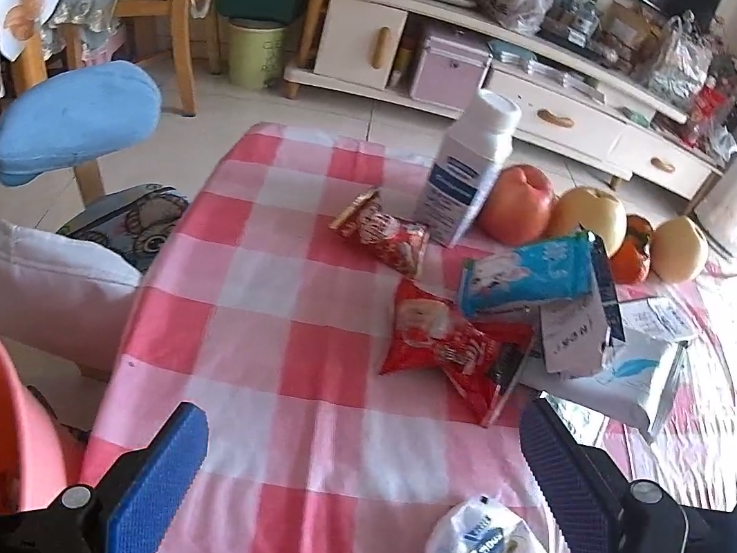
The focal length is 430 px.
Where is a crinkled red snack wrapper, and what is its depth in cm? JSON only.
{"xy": [397, 241], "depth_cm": 33.1}
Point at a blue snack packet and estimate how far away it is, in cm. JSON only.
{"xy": [550, 268], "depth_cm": 28.0}
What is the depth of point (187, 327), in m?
0.263
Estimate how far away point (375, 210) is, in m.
0.330
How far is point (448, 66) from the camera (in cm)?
117.2
